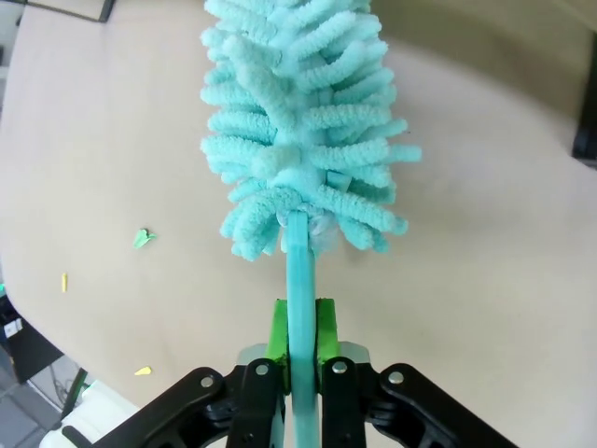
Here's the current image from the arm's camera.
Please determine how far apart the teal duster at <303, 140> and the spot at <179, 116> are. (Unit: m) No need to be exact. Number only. 0.17
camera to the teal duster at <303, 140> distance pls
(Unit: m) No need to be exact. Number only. 0.10
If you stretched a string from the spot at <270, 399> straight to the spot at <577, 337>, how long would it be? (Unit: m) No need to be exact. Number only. 0.26
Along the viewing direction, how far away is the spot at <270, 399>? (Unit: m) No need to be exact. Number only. 0.09
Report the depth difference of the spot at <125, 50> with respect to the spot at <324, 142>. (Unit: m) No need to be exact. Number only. 0.13
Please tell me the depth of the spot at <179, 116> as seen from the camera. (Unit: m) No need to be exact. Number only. 0.24
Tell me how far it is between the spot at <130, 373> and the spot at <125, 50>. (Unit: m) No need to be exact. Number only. 0.34
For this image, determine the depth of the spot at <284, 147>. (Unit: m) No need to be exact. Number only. 0.10
